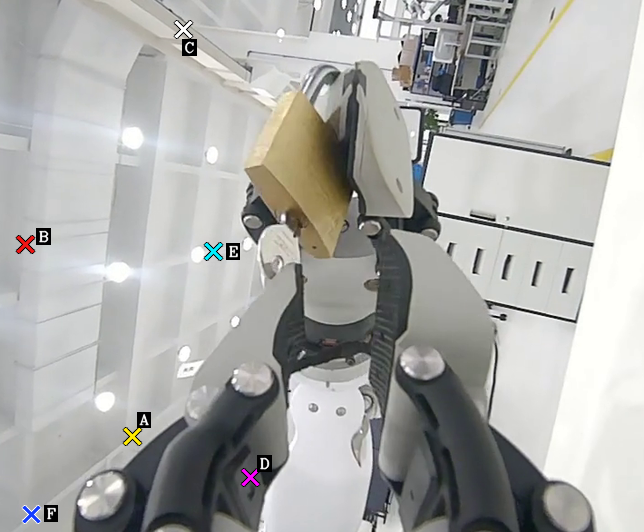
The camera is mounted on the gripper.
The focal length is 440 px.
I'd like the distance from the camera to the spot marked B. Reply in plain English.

392 cm.

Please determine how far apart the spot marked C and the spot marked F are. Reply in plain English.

About 547 cm.

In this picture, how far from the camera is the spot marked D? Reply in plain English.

10 cm or so.

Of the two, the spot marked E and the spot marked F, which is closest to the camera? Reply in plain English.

The spot marked F is closer.

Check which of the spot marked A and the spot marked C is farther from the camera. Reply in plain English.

The spot marked A, it's more distant.

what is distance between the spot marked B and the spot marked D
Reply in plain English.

Looks like 470 cm.

